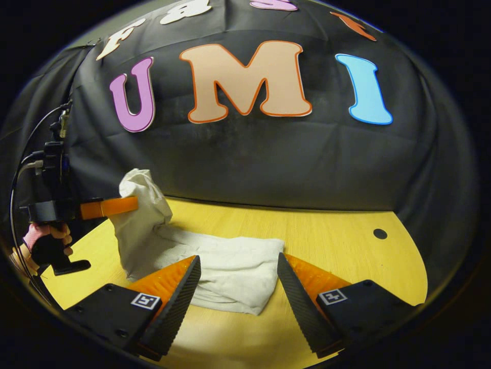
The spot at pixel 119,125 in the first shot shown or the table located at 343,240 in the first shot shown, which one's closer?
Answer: table located at 343,240 in the first shot shown
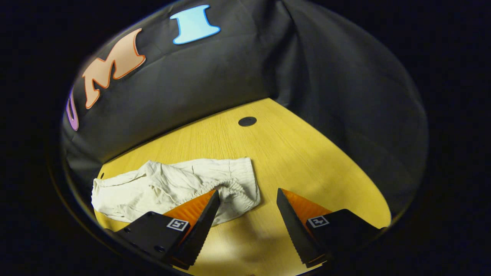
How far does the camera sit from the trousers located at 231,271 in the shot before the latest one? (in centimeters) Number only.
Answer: 30.3
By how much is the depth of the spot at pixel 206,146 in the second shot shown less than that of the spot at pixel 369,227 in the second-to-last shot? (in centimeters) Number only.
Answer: 9.8
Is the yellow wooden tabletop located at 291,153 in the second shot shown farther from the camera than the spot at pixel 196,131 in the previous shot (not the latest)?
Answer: no
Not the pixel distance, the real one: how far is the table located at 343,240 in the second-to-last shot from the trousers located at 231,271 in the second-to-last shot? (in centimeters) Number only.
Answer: 32.0
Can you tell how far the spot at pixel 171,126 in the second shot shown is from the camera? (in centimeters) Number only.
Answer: 41.6
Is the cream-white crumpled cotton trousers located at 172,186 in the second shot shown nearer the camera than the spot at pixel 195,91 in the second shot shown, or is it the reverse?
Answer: cream-white crumpled cotton trousers located at 172,186 in the second shot shown
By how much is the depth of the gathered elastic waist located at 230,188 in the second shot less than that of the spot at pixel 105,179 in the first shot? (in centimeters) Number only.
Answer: 47.2
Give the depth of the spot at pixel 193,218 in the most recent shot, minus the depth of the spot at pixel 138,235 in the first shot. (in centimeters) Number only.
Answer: -23.5
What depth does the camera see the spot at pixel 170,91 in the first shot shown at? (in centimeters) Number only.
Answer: 40.9
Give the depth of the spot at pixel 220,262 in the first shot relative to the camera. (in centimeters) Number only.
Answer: 32.4
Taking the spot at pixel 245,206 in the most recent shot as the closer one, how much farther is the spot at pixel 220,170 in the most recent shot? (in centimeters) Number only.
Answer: 7.4
